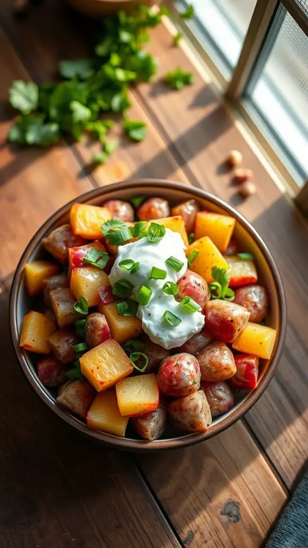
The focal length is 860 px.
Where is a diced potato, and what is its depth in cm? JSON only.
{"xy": [105, 365], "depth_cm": 54.2}
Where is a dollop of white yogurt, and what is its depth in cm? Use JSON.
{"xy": [158, 296], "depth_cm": 54.9}
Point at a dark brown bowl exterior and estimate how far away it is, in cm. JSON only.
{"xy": [174, 197], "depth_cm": 60.7}
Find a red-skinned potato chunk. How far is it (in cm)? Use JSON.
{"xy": [225, 319], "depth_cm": 54.9}
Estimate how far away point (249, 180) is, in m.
0.67
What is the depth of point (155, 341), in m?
0.55
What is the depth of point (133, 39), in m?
0.69
